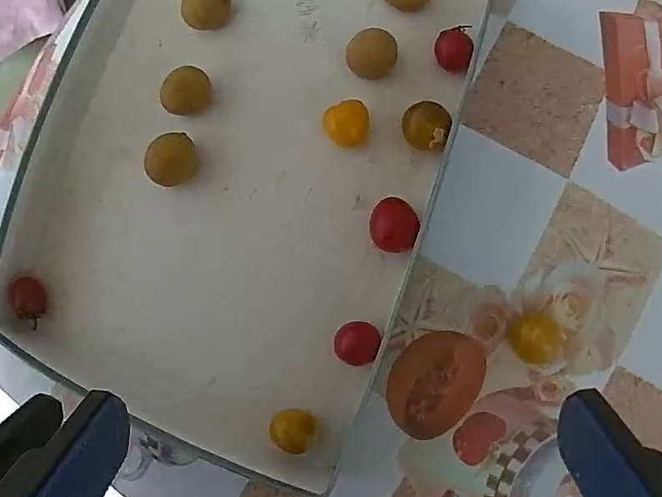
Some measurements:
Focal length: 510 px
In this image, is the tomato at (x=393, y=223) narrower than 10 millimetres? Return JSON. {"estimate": false}
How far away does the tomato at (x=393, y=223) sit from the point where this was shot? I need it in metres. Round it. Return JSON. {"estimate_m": 0.22}
